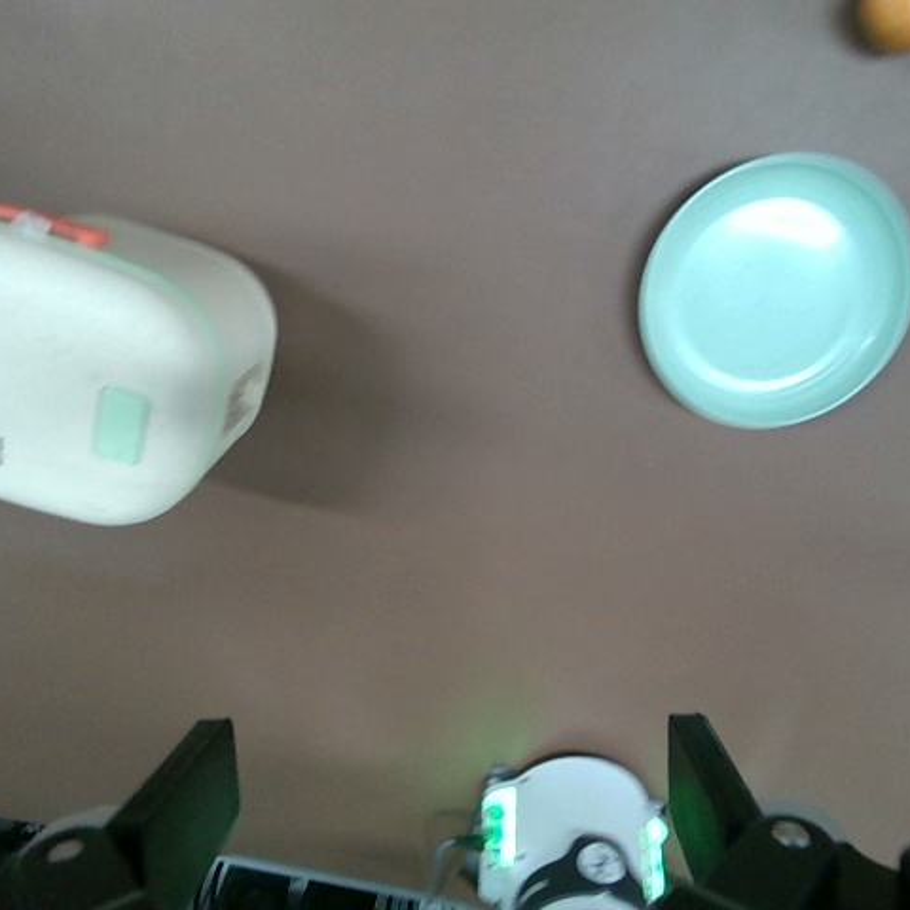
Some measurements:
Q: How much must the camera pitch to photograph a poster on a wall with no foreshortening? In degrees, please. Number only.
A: 68
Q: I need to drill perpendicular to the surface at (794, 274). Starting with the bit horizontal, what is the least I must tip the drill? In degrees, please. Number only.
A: 90
